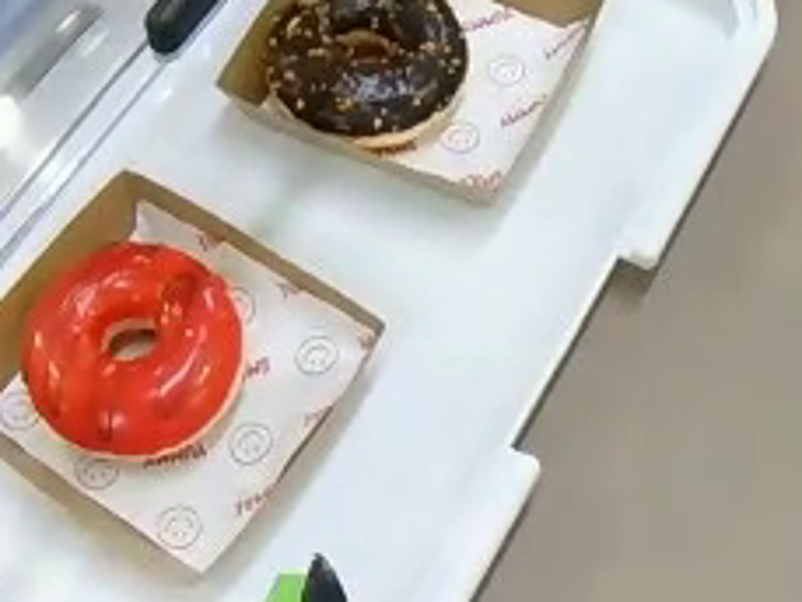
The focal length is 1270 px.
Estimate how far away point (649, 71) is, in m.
0.607
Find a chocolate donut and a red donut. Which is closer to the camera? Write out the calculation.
Chocolate donut: at (365, 54), depth ≈ 57.4 cm
Red donut: at (134, 351), depth ≈ 50.1 cm
Compare the depths: 50.1 < 57.4
Answer: red donut
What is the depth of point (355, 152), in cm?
54.9
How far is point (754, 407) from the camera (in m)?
0.527
